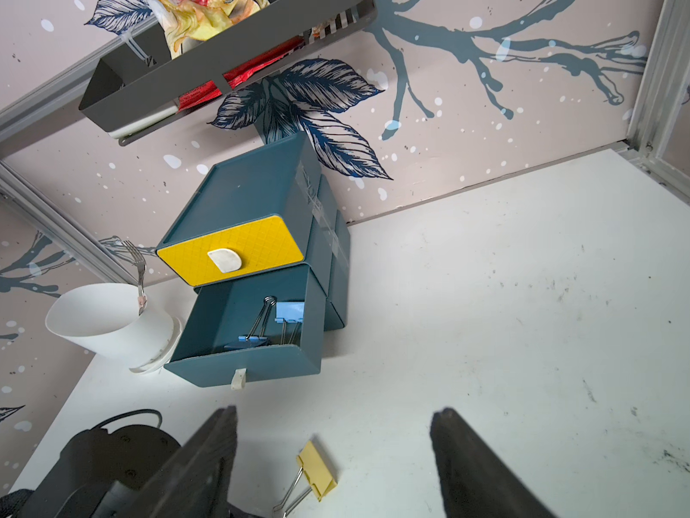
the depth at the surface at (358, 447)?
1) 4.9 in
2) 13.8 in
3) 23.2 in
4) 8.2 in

2

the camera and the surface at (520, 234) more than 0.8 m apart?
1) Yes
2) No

2

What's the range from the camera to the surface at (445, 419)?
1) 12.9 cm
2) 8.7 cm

2

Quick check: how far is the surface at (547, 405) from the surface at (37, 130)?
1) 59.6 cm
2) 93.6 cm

2

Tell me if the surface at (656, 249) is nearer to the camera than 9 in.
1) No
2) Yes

1

